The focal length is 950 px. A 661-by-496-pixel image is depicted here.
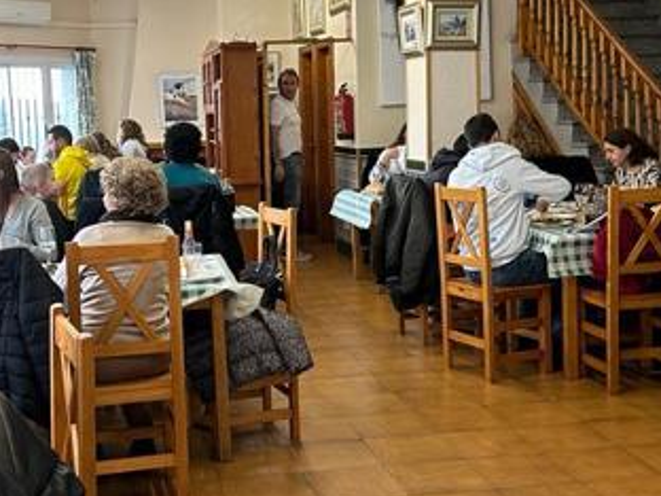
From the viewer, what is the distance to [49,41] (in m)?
12.2

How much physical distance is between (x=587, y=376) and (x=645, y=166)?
1236mm

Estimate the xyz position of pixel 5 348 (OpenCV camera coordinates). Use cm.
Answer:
(-102, 32, 293)

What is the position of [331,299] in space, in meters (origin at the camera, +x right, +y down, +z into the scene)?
(0.00, 0.37, 7.03)

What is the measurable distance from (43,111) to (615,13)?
7.22 metres

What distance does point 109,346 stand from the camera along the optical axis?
11.4 feet

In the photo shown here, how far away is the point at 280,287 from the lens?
187 inches

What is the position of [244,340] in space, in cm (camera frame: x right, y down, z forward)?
(-36, 38, 396)

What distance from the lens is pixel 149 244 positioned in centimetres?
334

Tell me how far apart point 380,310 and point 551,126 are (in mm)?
2917

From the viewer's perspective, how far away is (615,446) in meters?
4.13

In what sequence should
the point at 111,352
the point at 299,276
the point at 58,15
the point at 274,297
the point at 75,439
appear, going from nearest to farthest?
1. the point at 75,439
2. the point at 111,352
3. the point at 274,297
4. the point at 299,276
5. the point at 58,15

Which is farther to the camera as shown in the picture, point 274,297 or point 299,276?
point 299,276

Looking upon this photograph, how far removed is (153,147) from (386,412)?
7.52 metres

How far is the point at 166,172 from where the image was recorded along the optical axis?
531 cm

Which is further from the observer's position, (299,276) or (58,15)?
(58,15)

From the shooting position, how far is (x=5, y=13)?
11596mm

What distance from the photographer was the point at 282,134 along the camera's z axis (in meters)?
8.92

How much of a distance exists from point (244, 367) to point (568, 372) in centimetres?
194

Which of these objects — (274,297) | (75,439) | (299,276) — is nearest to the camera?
(75,439)

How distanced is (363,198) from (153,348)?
423 centimetres

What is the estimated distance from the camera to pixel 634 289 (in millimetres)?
4911

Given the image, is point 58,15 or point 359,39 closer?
point 359,39
